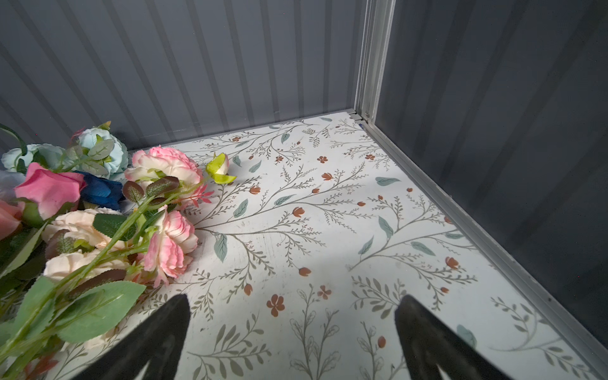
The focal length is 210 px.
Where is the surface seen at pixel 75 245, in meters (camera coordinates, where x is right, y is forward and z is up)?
(-0.200, 0.195, -0.052)

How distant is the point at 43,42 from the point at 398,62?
56.4 centimetres

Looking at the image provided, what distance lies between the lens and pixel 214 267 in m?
0.226

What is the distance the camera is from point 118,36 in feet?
1.097

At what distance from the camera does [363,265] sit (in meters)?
0.213

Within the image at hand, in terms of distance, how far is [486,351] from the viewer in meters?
0.160

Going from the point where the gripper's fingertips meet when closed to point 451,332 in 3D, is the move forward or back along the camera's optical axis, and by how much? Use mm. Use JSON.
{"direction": "back", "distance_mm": 24}

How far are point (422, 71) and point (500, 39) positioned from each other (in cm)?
11.0

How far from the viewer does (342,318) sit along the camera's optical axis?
0.597 ft

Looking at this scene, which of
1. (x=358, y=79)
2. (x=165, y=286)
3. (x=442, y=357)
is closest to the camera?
(x=442, y=357)

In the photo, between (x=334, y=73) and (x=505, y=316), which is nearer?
(x=505, y=316)

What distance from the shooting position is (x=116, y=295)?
0.562 feet

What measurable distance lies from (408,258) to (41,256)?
1.190 feet

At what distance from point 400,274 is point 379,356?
0.229ft

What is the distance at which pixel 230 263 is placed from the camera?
0.227 metres

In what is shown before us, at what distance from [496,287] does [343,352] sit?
0.150 meters

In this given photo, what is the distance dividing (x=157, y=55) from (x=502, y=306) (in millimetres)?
536

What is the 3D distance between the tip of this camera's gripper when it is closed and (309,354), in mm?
104

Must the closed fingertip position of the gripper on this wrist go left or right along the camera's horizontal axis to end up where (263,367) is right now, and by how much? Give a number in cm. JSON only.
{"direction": "left", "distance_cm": 2.1}

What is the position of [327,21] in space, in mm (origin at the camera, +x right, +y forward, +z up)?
(62, 383, 277)

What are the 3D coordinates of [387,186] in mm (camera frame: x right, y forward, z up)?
(129, 290, -1)

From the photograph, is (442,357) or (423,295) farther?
(423,295)

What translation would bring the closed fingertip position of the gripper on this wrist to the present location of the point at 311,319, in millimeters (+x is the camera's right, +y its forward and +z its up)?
(17, 89, -58)

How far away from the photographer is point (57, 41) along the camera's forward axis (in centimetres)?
32.2

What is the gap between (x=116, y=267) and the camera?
7.60 inches

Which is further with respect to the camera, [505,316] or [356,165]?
[356,165]

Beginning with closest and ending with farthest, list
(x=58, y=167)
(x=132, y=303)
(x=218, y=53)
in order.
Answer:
(x=132, y=303)
(x=58, y=167)
(x=218, y=53)
